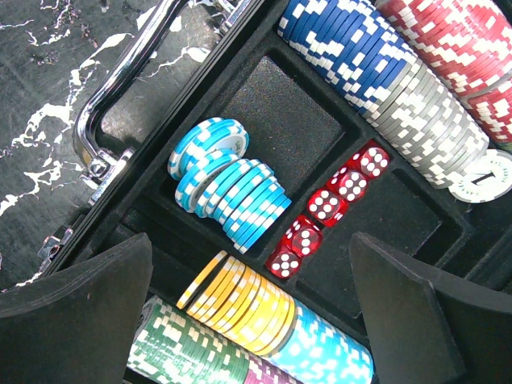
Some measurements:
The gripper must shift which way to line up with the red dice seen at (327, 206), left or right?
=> It's right for the red dice seen at (327, 206).
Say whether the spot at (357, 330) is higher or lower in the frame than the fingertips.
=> The spot at (357, 330) is lower in the frame.
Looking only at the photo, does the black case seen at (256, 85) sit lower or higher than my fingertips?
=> The black case seen at (256, 85) is higher in the photo.
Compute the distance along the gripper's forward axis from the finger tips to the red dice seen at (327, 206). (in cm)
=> Still 3.9 centimeters.
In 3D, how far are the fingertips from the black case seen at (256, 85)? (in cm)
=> About 8.9 centimeters straight-line.
